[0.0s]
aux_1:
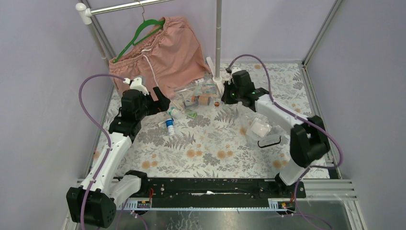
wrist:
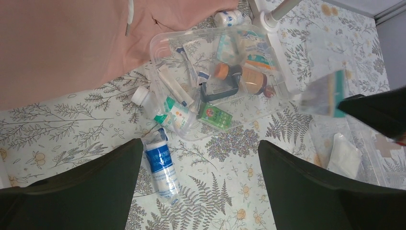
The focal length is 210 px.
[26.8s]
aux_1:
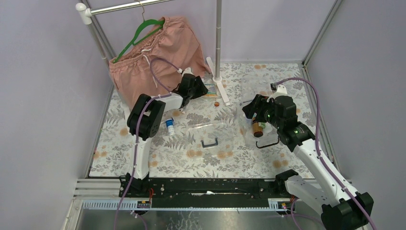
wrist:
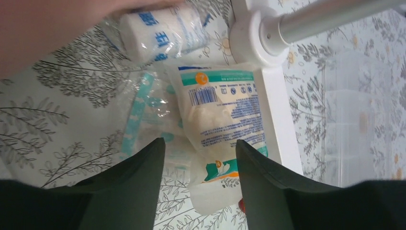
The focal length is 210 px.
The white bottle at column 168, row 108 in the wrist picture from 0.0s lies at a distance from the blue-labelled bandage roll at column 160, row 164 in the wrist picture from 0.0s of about 8.5 cm.
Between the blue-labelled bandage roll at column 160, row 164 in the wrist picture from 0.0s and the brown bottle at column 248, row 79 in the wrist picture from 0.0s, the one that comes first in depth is the blue-labelled bandage roll.
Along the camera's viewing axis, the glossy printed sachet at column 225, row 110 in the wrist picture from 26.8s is 15.8 cm out.
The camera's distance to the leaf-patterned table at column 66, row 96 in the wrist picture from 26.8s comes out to 13.1 cm.
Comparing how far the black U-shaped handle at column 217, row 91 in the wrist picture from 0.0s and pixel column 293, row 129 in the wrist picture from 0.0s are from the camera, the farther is pixel column 293, row 129 in the wrist picture from 0.0s.
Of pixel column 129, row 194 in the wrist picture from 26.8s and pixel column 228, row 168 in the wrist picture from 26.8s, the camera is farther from pixel column 228, row 168 in the wrist picture from 26.8s.
